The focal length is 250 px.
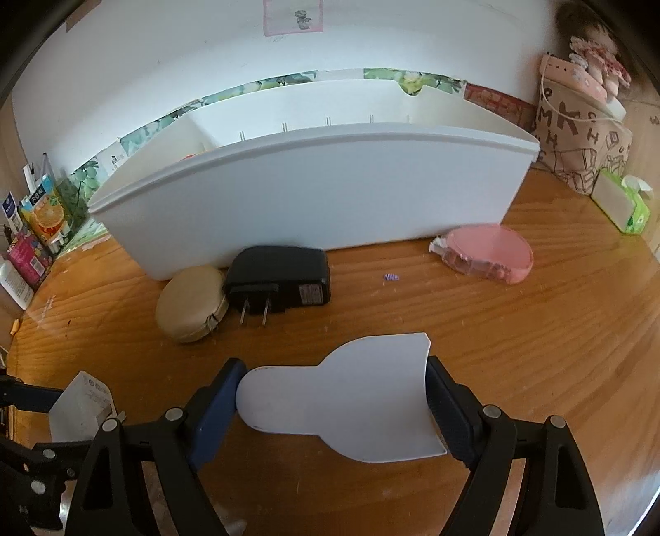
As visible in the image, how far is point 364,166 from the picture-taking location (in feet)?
0.392

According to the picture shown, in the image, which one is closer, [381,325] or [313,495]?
[313,495]

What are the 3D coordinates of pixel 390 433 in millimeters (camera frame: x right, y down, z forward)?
(22, 56, 88)

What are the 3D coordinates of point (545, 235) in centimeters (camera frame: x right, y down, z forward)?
(20.5, -5.5, 18.0)

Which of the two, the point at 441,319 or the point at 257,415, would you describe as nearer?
the point at 257,415

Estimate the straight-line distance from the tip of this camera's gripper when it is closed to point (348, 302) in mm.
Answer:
37

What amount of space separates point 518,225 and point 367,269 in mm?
161

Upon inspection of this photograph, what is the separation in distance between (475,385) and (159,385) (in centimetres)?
17.9

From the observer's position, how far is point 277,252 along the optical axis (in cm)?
14.5

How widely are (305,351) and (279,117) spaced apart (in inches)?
12.00

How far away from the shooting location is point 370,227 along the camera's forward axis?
0.158 metres

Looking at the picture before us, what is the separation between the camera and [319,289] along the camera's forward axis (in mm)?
137

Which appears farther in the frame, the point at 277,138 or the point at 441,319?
the point at 441,319

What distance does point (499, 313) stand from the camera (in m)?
0.136

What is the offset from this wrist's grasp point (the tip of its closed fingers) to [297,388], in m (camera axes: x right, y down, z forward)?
(-0.016, 0.004, -0.030)

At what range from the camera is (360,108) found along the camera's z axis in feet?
0.914

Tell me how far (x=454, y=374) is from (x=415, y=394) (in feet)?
0.126

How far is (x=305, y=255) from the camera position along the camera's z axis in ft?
0.468

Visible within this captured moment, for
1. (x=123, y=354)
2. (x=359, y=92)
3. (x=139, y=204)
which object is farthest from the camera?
(x=359, y=92)

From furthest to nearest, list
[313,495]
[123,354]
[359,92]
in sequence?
[359,92] > [123,354] > [313,495]

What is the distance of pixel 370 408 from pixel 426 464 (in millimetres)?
43

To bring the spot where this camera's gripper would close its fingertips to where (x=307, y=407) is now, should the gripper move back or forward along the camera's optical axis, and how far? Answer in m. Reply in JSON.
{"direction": "back", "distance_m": 0.033}

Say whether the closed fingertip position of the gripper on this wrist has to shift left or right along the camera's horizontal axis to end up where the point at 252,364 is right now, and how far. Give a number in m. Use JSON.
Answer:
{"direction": "left", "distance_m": 0.045}

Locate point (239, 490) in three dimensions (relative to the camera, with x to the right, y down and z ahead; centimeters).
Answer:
(-4.5, 9.4, 8.7)

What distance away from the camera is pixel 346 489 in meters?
0.088

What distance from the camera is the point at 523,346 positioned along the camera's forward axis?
0.120 m

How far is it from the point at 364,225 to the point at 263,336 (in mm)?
90
